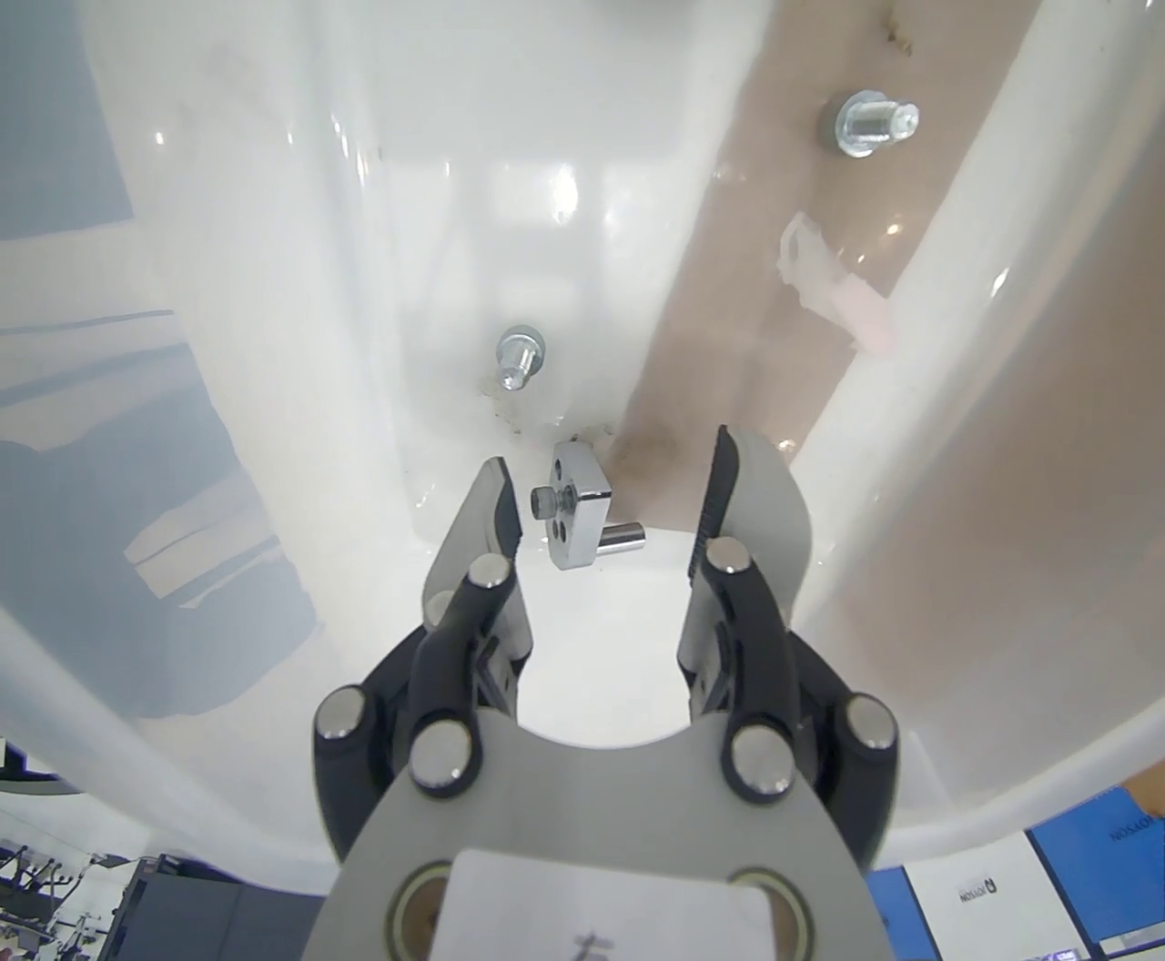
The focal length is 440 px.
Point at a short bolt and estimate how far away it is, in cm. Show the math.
Location: (519, 356)
Opposite edges: (520, 325), (520, 389)
Apparent span = 389 - 325 = 64 px
True span: about 1.7 cm
Depth = focal length * true span / apparent span = 440 * 1.7 / 64 = 11.7 cm
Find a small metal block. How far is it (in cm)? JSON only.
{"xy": [575, 519], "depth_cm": 12.7}
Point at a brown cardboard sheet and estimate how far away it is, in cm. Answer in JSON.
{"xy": [755, 273], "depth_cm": 11.6}
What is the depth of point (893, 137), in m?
0.083
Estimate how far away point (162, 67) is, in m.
0.077
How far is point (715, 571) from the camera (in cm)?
8.4
